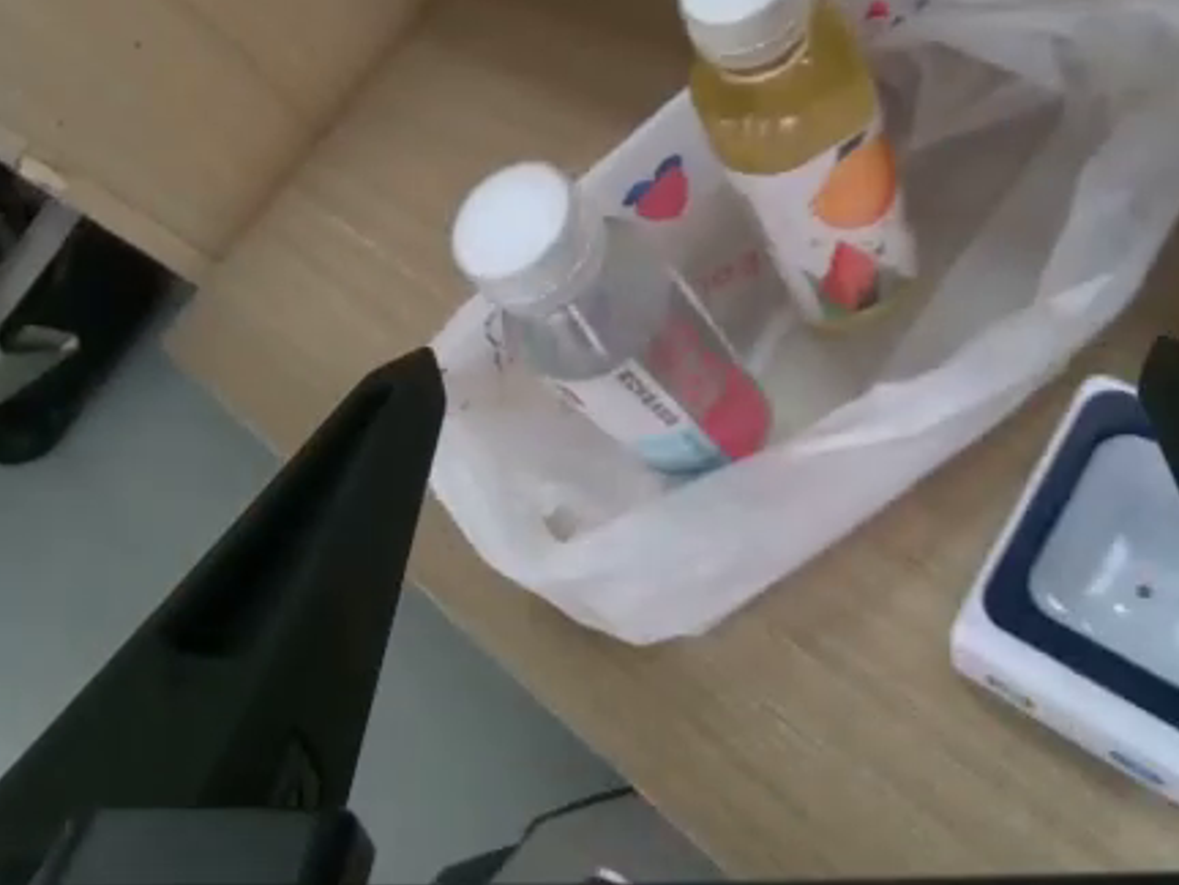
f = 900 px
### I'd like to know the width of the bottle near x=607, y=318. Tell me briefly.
The estimated width of the bottle near x=607, y=318 is 5.0 centimeters.

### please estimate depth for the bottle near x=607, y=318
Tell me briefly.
The bottle near x=607, y=318 lies at roughly 25.8 centimeters from the camera.

